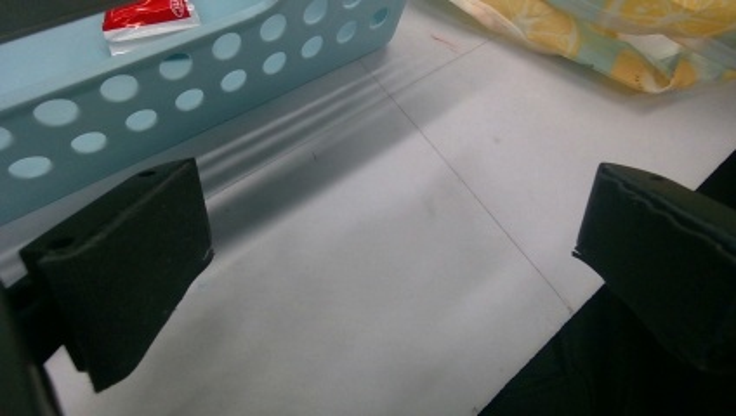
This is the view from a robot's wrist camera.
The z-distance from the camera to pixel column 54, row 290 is 0.05 m.
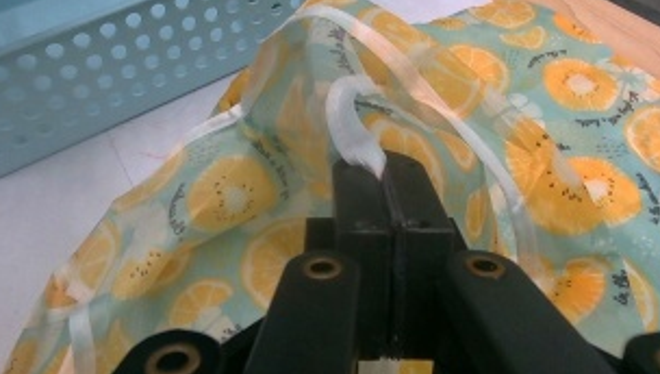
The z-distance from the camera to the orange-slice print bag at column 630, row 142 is 0.27 m.
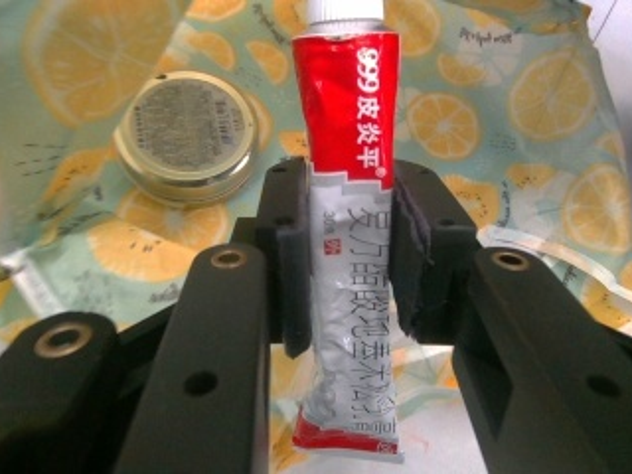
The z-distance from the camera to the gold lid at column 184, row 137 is 0.20 m.
